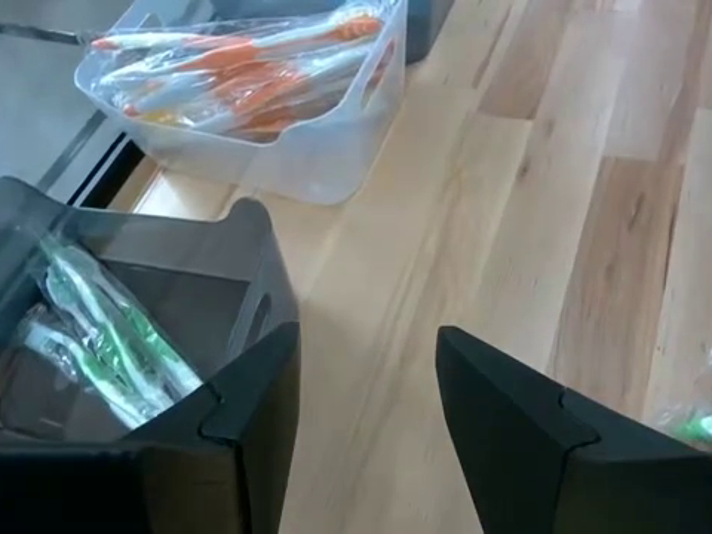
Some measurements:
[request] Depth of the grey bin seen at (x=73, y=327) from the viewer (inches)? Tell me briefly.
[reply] Around 10.9 inches.
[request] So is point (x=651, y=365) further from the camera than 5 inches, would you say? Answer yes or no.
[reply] Yes
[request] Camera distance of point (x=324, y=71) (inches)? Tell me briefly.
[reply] Somewhere near 12.2 inches.
